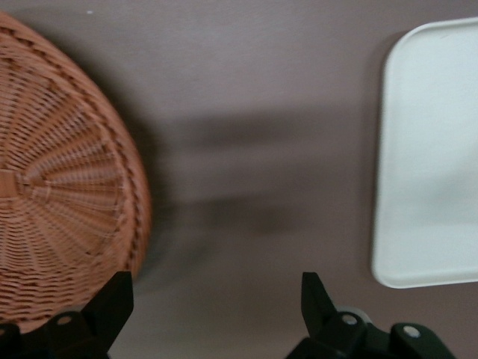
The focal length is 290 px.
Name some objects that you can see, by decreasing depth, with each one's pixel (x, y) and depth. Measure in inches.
1. white plastic tray: [426, 230], 12.2 in
2. brown wicker basket: [75, 211], 11.3 in

